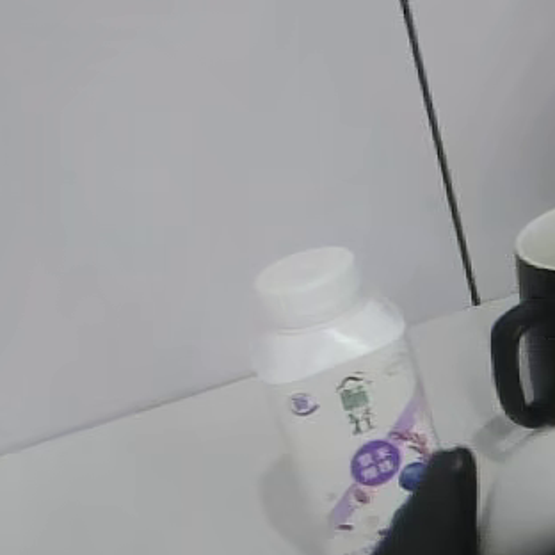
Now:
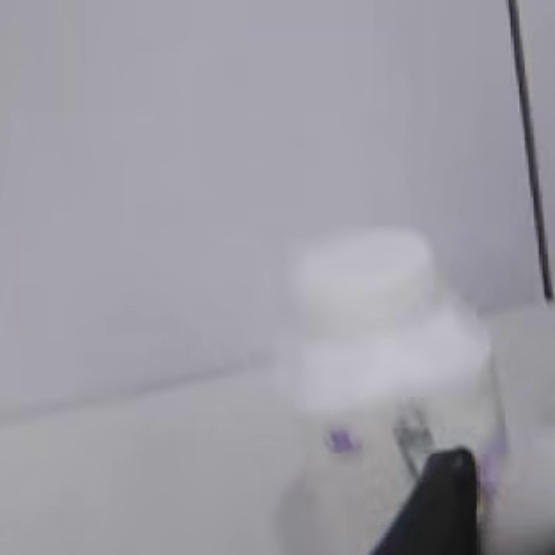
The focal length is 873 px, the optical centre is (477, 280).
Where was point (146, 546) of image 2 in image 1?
[155, 526]
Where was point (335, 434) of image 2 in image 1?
[296, 400]
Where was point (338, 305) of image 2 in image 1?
[288, 303]
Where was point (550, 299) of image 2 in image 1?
[477, 305]
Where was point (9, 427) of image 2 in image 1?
[24, 455]
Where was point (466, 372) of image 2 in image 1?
[388, 345]
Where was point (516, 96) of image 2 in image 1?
[427, 137]
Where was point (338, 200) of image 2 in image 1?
[288, 235]
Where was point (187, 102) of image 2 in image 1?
[155, 166]
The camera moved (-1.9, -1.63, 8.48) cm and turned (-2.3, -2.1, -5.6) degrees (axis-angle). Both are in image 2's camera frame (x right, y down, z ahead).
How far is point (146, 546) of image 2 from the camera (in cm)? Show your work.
Match in image 1: (155, 526)
Lens distortion: small
Corrected for the turn = (155, 526) rotated by (2.3, 2.1, 5.6) degrees = (174, 456)
Shift in y = 456 - 546 = -90 px
Pixels from centre = 456 - 280 = 176 px
Depth = (focal length · move down - pixels from centre · move ahead) / shift = (873 · (-1.63) - 176 · 8.48) / (-90) = (-1422.99 - 1492.48) / (-90) = -2915.47 / (-90) = 32.4 cm
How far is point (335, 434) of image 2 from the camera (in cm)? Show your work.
Match in image 1: (296, 400)
Lens distortion: small
Corrected for the turn = (296, 400) rotated by (2.3, 2.1, 5.6) degrees = (321, 347)
Shift in y = 347 - 434 = -87 px
Pixels from centre = 347 - 280 = 67 px
Depth = (focal length · move down - pixels from centre · move ahead) / shift = (873 · (-1.63) - 67 · 8.48) / (-87) = (-1422.99 - 568.16) / (-87) = -1991.15 / (-87) = 22.9 cm
